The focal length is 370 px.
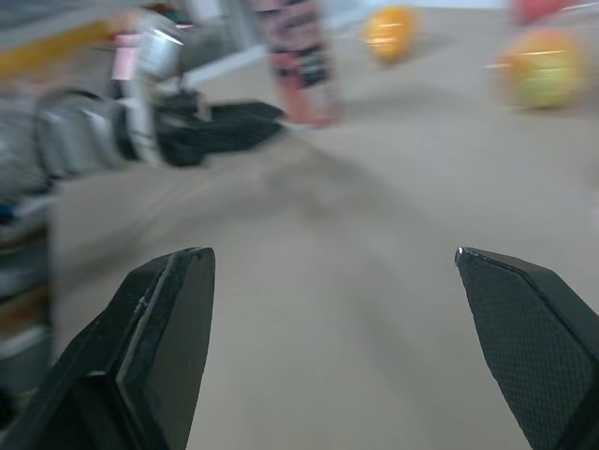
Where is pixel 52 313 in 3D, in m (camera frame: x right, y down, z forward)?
(-0.204, 0.071, 0.296)

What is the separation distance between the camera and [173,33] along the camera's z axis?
28.5cm

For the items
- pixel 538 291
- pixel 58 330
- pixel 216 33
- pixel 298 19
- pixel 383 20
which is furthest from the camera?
pixel 216 33

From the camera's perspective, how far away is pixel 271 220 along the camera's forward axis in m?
0.322

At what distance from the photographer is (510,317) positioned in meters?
0.078

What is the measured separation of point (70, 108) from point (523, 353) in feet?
1.194

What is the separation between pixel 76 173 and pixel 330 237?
237 mm

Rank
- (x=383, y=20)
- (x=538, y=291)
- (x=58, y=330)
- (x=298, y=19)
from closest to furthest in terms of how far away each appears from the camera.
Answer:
(x=538, y=291)
(x=58, y=330)
(x=298, y=19)
(x=383, y=20)

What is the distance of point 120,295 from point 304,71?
1.287 ft

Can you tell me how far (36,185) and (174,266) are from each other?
331mm

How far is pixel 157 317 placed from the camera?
0.063 metres

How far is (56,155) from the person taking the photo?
1.035 feet

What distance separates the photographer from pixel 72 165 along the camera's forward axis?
12.64 inches

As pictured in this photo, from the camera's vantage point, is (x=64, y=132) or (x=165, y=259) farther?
(x=64, y=132)

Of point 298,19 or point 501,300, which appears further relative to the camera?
point 298,19

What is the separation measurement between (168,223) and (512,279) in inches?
12.91

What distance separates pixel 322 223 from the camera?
0.302 m

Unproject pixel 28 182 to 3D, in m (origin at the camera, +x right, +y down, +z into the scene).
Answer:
(-0.243, -0.039, 0.321)

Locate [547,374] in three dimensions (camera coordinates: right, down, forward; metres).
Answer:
(0.045, 0.027, 0.066)

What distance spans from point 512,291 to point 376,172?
27.7 centimetres

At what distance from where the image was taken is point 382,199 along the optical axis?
12.22 inches

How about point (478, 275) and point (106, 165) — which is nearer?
point (478, 275)

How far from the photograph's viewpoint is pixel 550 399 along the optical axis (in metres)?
0.065
